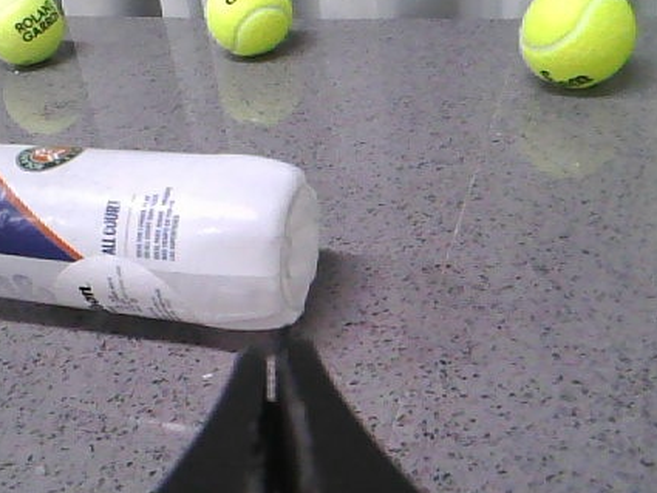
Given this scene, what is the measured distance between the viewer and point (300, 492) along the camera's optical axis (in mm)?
78

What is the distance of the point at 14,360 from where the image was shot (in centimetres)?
33.1

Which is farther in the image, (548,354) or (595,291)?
(595,291)

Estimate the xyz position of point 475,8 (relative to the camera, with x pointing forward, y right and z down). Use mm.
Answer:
(658, 126, -205)

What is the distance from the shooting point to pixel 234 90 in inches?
21.67

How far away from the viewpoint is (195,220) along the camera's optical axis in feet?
0.99

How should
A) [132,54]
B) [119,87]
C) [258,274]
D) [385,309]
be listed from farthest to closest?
[132,54] → [119,87] → [385,309] → [258,274]

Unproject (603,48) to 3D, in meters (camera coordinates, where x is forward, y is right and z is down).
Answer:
(0.473, 0.166, -0.120)

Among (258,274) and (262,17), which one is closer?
(258,274)

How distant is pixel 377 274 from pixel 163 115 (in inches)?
9.42

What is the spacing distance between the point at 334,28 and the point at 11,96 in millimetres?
269

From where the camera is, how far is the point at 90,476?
279 mm

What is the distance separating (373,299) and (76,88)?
13.66 inches

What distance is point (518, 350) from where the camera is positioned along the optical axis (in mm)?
319

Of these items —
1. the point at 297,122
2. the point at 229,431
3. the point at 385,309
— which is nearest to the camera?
the point at 229,431

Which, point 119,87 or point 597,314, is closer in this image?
point 597,314

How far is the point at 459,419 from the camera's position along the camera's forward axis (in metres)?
0.29

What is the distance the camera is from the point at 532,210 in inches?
15.66

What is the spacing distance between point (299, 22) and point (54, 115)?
234mm

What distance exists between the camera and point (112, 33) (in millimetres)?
674

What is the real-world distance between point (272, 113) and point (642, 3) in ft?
1.05

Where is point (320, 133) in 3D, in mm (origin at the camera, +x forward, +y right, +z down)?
(486, -5, -72)

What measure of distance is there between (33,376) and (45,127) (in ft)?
0.84
